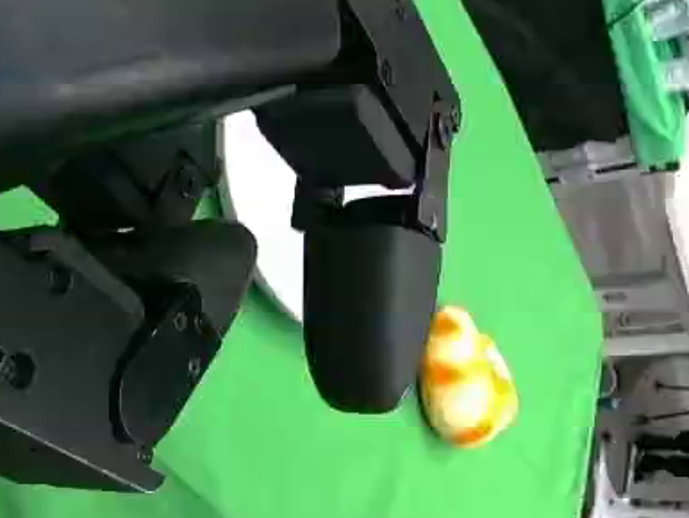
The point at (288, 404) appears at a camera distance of 39.0cm.
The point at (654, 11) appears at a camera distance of 103.7cm.
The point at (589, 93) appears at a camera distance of 112.5cm.
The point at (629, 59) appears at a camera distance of 105.8cm.
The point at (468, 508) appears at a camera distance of 54.1cm.
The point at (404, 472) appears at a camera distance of 47.5cm.
